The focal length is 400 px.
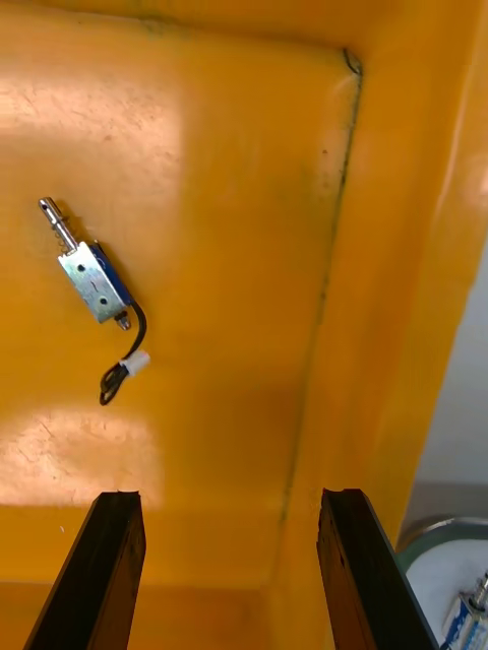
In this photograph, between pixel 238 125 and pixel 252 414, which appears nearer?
pixel 238 125

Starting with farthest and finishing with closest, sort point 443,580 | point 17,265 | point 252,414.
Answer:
point 443,580 → point 252,414 → point 17,265

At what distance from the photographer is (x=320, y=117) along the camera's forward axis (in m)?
0.155

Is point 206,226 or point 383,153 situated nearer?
point 383,153

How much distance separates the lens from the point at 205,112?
153 millimetres

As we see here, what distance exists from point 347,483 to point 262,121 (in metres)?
0.139

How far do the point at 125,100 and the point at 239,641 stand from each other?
0.836ft

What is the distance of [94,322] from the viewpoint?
174mm

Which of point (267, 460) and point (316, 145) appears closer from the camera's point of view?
point (316, 145)

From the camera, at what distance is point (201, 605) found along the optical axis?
21.4cm

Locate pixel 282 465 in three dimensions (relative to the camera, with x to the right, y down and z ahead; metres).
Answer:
(0.024, 0.075, 0.200)

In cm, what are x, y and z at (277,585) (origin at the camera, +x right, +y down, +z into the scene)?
(2.3, 14.7, 21.4)

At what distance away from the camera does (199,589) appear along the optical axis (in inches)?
8.63

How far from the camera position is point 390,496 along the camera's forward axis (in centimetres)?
12.7

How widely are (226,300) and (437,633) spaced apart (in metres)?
0.241

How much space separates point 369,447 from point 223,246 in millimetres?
95

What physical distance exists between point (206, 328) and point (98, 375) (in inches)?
2.13

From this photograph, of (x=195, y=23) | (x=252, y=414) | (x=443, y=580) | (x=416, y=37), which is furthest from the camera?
(x=443, y=580)

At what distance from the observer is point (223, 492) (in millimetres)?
202

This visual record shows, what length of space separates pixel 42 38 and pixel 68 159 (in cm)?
4.2

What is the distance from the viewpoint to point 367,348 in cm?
13.3

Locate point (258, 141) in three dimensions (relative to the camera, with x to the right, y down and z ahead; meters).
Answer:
(0.010, -0.068, 0.157)

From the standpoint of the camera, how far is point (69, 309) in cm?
17.2
